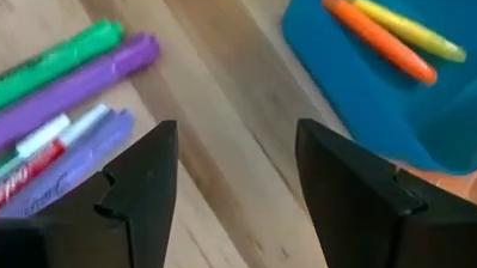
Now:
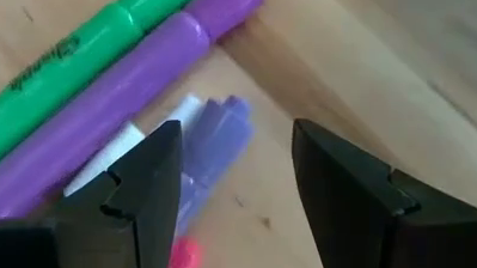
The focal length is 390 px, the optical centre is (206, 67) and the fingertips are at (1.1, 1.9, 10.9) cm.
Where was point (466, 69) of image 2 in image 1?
[268, 120]
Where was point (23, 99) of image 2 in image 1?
[2, 88]
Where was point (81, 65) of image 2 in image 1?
[40, 74]
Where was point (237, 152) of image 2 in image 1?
[120, 140]
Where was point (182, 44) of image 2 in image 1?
[102, 73]
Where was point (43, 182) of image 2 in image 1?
[5, 137]
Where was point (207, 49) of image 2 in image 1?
[117, 78]
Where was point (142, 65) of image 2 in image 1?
[77, 81]
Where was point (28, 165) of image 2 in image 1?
out of view
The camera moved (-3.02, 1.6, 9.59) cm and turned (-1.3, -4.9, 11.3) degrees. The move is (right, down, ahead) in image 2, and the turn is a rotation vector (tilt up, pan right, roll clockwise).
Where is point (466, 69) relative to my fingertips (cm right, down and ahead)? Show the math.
Match in image 1: (268, 120)
Lens distortion: small
Corrected for the turn = (268, 120) rotated by (1.3, 4.9, -11.3) degrees = (311, 95)
Parallax in x = 311 - 466 = -155 px
Pixels from centre = 311 - 206 = 105 px
Depth = (focal length * move right - pixels from centre * move ahead) / parallax = (390 * (-3.02) - 105 * 9.59) / (-155) = (-1177.8 - 1006.95) / (-155) = -2184.75 / (-155) = 14.1 cm
Right of the camera = (x - centre x) * depth / focal length = (466 - 206) * 14.1 / 390 = 9.4 cm
Down from the camera = (y - centre y) * depth / focal length = (69 - 67) * 14.1 / 390 = 0.1 cm
From the fingertips = (right, down, depth) - fingertips = (9.4, 0.1, 14.1) - (1.1, 1.9, 10.9) = (8.3, -1.8, 3.2) cm
Between the fingers? no
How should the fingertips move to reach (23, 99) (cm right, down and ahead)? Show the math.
Match in image 1: (2, 88)
Lens distortion: small
Corrected for the turn = (2, 88) rotated by (1.3, 4.9, -11.3) degrees = (50, 113)
Parallax in x = 50 - 23 = 27 px
Pixels from centre = 50 - 206 = -156 px
Depth = (focal length * move right - pixels from centre * move ahead) / parallax = (390 * (-3.02) - (-156) * 9.59) / 27 = (-1177.8 - (-1496.04)) / 27 = 318.24 / 27 = 11.8 cm
Right of the camera = (x - centre x) * depth / focal length = (23 - 206) * 11.8 / 390 = -5.5 cm
Down from the camera = (y - centre y) * depth / focal length = (99 - 67) * 11.8 / 390 = 1.0 cm
From the fingertips = (right, down, depth) - fingertips = (-5.5, 1.0, 11.8) - (1.1, 1.9, 10.9) = (-6.6, -0.9, 0.9) cm
Between the fingers? no
